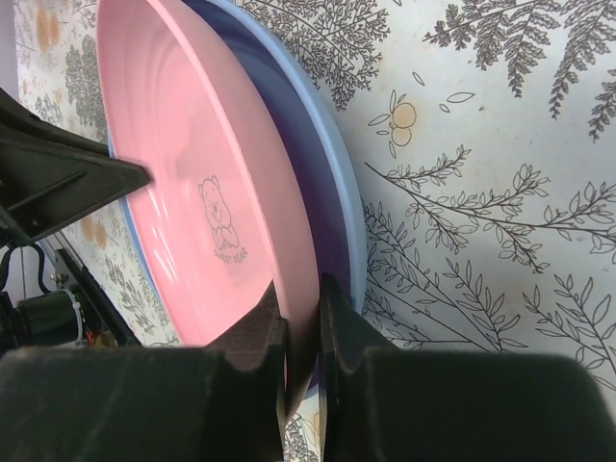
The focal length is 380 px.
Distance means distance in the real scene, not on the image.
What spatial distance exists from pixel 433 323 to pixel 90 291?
0.415 meters

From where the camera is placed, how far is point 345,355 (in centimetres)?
7.2

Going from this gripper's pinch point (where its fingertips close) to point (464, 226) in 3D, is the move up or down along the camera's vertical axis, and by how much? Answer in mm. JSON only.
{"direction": "up", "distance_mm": 22}

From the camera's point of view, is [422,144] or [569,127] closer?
[569,127]

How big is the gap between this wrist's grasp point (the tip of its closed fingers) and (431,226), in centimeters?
5.4

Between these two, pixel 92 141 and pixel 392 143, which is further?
pixel 92 141

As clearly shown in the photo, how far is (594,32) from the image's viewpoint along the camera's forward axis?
105 millimetres

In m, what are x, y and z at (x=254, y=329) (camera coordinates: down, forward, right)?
(0.023, 0.090, -0.013)

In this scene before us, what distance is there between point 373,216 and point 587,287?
0.079 meters

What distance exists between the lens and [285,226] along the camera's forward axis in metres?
0.098

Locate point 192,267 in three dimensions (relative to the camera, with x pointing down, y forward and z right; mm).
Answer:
(20, 233, -71)

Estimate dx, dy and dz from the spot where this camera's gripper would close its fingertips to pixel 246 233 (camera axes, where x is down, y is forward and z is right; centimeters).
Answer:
(-2.0, 2.9, -2.7)

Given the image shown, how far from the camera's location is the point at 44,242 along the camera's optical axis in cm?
53.0

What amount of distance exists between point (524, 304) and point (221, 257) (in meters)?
0.143

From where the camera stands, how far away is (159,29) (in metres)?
0.164

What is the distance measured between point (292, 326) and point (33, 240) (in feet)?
0.686

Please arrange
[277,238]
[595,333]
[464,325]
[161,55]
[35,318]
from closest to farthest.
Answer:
[277,238]
[595,333]
[464,325]
[161,55]
[35,318]

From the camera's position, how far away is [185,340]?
0.777 feet

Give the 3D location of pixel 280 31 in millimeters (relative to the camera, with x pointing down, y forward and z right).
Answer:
(-99, 182, -13)

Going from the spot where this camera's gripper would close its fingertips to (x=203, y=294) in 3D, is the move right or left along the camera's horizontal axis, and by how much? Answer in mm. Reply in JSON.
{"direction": "left", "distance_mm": 62}

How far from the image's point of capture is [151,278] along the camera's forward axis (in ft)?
0.838

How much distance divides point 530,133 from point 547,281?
0.048 m

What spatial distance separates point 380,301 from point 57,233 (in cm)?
48.8

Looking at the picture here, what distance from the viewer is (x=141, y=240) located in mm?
253

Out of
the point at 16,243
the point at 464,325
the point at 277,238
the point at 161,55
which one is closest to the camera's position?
the point at 277,238

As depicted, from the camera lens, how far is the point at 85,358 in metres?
0.034

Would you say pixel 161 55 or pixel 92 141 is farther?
pixel 92 141
